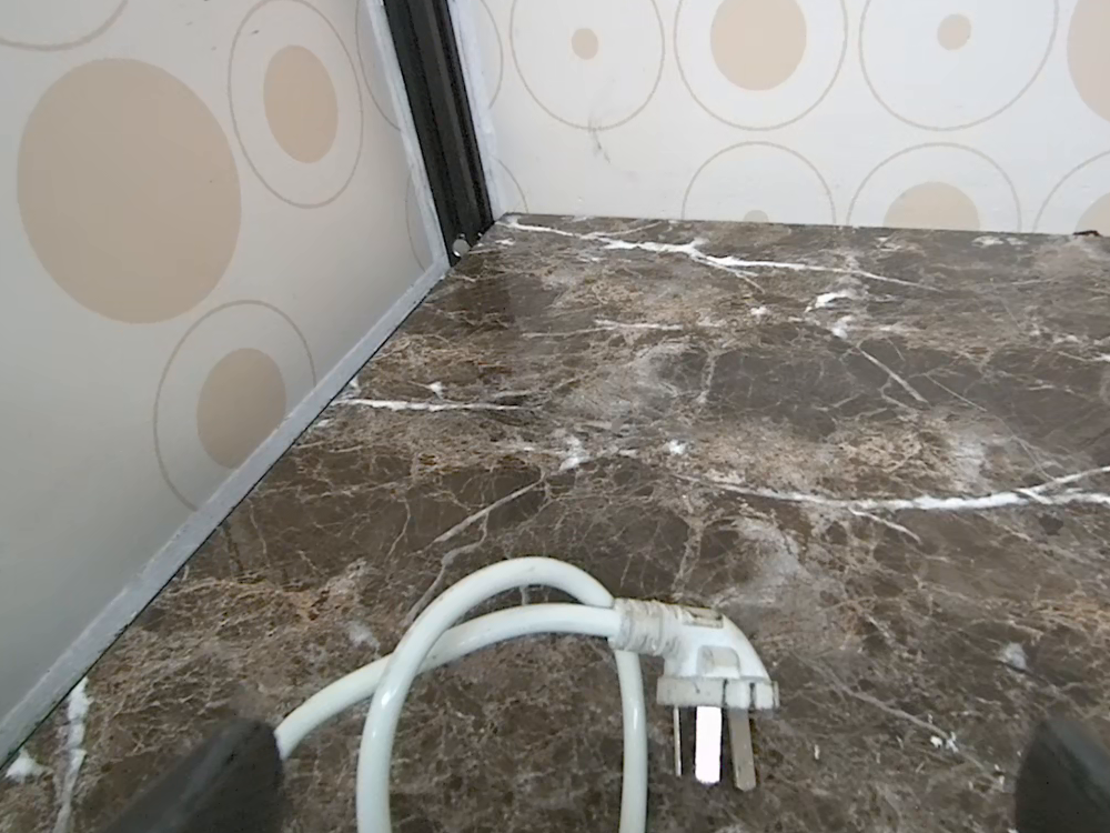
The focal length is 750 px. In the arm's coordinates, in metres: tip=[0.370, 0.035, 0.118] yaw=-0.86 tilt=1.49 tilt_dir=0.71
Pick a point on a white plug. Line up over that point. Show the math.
White plug: at (704, 660)
Going straight down, the gripper lands: below the picture
Error right in the picture: about 0.009 m
Error up in the picture: about 0.072 m
Picture right, in the arm's axes = (cos(yaw), sin(yaw)) = (cos(-0.86), sin(-0.86)) = (0.652, -0.758)
Picture up, in the arm's axes = (-sin(yaw), cos(yaw)) = (0.758, 0.652)
Move = error right * picture right + error up * picture up = 0.009 * (0.652, -0.758) + 0.072 * (0.758, 0.652) = (0.060, 0.040) m
Goal = tip + move = (0.370, 0.035) + (0.060, 0.040) = (0.430, 0.075) m
Length of the move = sqrt(0.060^2 + 0.040^2) = 0.072 m
Lined up before moving (within 0.02 m)? 0.072 >= 0.02, so no
